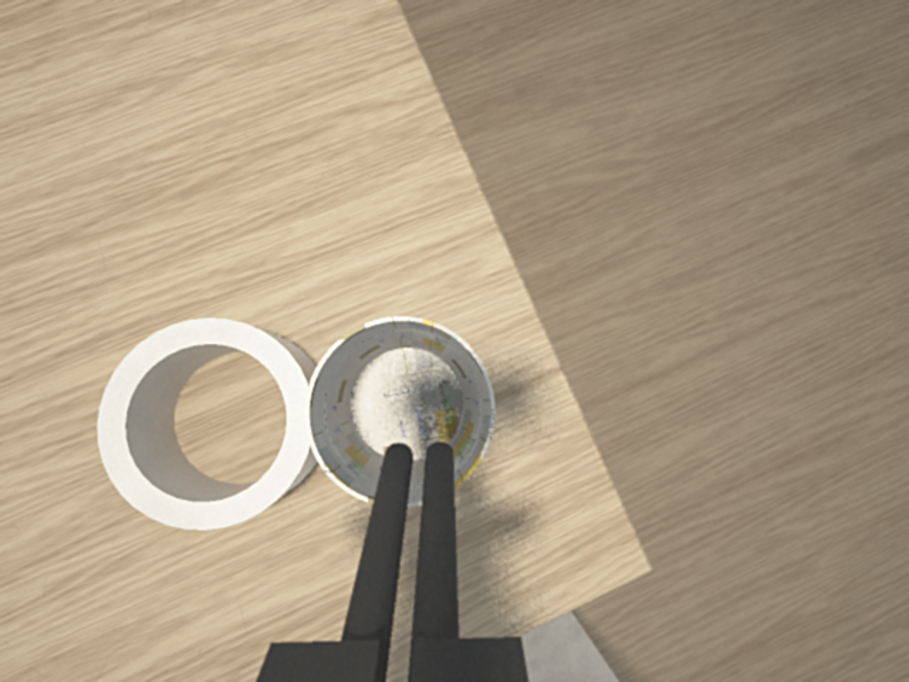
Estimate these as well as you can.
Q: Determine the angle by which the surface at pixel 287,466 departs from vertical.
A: roughly 90 deg
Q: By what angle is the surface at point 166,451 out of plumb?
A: roughly 0 deg
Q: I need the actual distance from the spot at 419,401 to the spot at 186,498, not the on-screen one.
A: roughly 127 millimeters
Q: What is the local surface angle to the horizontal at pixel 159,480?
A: roughly 89 deg
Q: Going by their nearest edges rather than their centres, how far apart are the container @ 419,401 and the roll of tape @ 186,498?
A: roughly 9 millimeters
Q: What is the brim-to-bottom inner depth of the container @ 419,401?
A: roughly 97 millimeters
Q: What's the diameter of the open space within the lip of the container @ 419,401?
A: roughly 71 millimeters
